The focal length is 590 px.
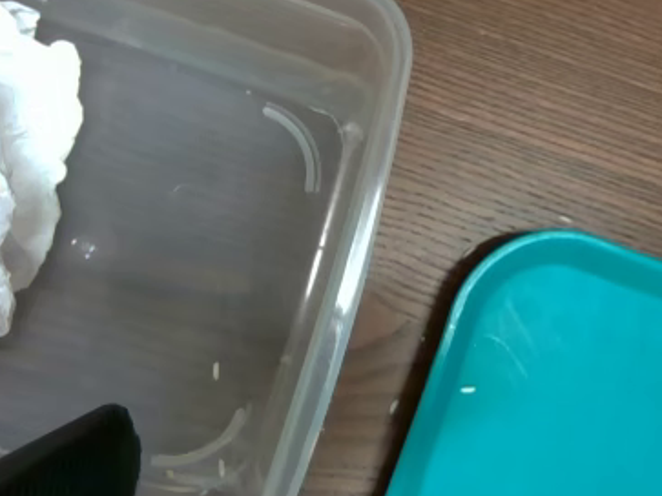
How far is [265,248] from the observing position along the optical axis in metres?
0.25

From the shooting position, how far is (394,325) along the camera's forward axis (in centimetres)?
25.1

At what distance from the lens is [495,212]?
25.1 centimetres

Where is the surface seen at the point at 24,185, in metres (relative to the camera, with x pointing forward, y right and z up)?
(0.233, -0.109, 0.023)

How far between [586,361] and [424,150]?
0.12 m

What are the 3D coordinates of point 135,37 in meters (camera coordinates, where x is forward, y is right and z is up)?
(0.252, -0.078, 0.086)

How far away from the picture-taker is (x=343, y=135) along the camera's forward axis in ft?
0.82

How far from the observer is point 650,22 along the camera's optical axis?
25.2 centimetres

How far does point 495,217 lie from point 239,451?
5.60 inches

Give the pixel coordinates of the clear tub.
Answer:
[369, 210]

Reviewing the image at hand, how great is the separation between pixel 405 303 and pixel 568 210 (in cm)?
8.3

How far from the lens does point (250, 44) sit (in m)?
0.25

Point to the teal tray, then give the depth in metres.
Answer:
(659, 376), 0.246 metres

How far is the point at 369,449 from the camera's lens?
0.25 metres

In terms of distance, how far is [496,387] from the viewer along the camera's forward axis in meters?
0.25

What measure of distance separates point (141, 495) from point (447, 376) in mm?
129
